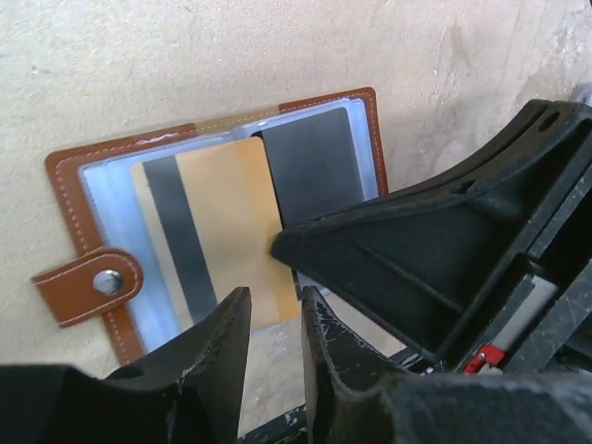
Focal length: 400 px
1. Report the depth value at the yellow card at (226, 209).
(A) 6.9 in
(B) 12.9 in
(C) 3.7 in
(A) 6.9 in
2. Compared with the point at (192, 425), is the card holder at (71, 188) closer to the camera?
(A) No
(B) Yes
(A) No
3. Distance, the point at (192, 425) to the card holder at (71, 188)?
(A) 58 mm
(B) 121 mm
(B) 121 mm
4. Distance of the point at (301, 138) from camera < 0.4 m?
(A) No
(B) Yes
(B) Yes
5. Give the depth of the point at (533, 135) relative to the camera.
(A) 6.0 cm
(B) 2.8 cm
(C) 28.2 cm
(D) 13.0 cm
(D) 13.0 cm
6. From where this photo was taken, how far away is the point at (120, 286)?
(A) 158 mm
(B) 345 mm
(A) 158 mm
